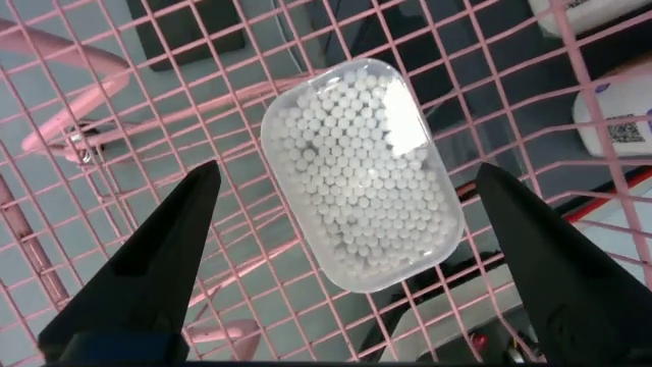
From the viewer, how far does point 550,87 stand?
29.9 centimetres

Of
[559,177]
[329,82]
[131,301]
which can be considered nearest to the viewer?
[131,301]

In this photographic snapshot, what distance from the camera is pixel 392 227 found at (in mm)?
139

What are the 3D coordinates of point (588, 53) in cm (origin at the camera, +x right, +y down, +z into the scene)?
(24.1, -12.1, 29.8)

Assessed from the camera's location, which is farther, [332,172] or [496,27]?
[496,27]

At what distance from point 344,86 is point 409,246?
2.76 inches

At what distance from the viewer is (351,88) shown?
4.99 inches

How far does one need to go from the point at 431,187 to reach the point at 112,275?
0.110 metres

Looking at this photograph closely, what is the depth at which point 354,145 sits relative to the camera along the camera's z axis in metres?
0.130

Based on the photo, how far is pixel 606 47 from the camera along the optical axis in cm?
29.8

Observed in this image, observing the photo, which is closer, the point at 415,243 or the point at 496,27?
the point at 415,243

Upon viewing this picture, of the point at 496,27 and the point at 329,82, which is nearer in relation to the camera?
the point at 329,82

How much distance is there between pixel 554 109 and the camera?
0.976 ft

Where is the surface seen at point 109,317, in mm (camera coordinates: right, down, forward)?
(-44, 27, 68)

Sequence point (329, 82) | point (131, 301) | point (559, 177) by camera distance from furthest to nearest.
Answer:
point (559, 177) → point (329, 82) → point (131, 301)

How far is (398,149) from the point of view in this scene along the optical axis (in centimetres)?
13.0

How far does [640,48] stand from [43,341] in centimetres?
44.4

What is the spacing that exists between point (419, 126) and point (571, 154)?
0.827 ft

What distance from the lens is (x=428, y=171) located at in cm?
13.2

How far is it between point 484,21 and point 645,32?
0.145 metres

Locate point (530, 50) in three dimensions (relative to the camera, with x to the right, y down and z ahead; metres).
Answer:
(0.188, -0.123, 0.299)

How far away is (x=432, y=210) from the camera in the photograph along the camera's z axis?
13.4cm
